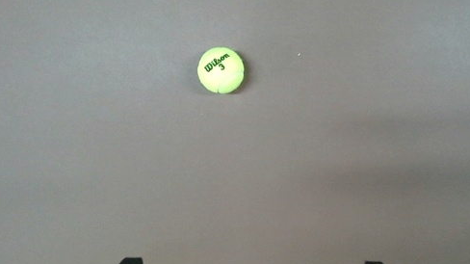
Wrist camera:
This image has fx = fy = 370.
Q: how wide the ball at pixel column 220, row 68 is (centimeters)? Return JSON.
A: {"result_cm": 6.7}
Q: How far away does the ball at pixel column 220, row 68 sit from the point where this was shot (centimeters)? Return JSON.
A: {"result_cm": 53.6}
